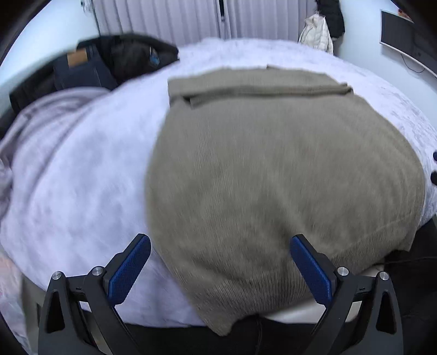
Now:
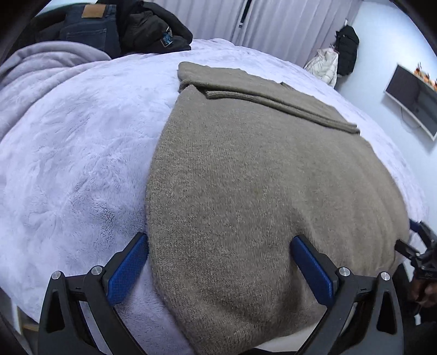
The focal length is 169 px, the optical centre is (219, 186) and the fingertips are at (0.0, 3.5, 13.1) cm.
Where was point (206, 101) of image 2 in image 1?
[193, 110]
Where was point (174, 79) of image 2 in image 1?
[165, 96]
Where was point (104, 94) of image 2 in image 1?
[111, 129]
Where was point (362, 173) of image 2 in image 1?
[357, 134]
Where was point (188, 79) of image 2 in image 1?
[175, 93]
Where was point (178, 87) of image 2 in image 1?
[168, 103]
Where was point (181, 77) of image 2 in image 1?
[169, 92]
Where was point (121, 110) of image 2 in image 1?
[124, 140]
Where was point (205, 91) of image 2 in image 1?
[192, 100]
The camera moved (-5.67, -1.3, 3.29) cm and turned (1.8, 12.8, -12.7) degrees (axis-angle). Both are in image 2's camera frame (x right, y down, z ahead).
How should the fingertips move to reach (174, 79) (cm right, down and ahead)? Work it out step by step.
Match in image 1: (165, 96)
Lens distortion: significant, but it mostly cancels in the depth
With the camera's turn undone = (165, 96) rotated by (-1.8, -12.8, 12.7) degrees = (144, 81)
Parallax in x = 144 - 174 = -30 px
Pixels from centre = 144 - 219 = -75 px
Depth = (focal length · move right - pixels from centre · move ahead) / parallax = (169 · (-5.67) - (-75) · 3.29) / (-30) = (-958.23 - (-246.75)) / (-30) = -711.48 / (-30) = 23.7 cm
Right of the camera ≈ -7.6 cm
Down from the camera ≈ -18.2 cm
Offset = (right, down, depth) - fingertips = (-7.6, -18.2, 23.7) - (0.0, 3.5, 13.1) = (-7.6, -21.7, 10.6) cm
Would the fingertips close on that exact spot? no
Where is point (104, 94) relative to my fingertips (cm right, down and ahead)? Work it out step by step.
Match in image 1: (111, 129)
Lens distortion: too large to triangulate
Estimated depth ≈ 16.9 cm
Right of the camera ≈ -16.2 cm
Down from the camera ≈ -12.9 cm
Offset = (right, down, depth) - fingertips = (-16.2, -12.9, 16.9) - (0.0, 3.5, 13.1) = (-16.2, -16.4, 3.8) cm
Would the fingertips close on that exact spot? no
